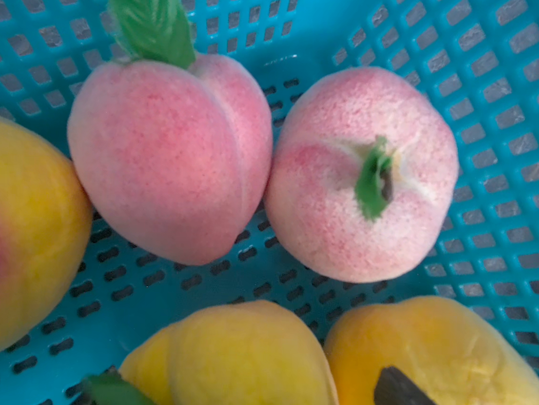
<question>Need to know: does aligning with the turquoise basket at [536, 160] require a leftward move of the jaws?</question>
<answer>No</answer>
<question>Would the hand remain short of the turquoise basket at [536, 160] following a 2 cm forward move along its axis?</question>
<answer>Yes</answer>
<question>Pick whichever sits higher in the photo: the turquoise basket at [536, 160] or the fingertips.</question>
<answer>The turquoise basket at [536, 160]</answer>
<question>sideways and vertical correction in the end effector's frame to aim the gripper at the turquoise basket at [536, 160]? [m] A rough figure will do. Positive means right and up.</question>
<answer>0.10, 0.05</answer>
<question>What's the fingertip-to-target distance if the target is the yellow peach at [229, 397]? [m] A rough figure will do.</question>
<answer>0.01</answer>
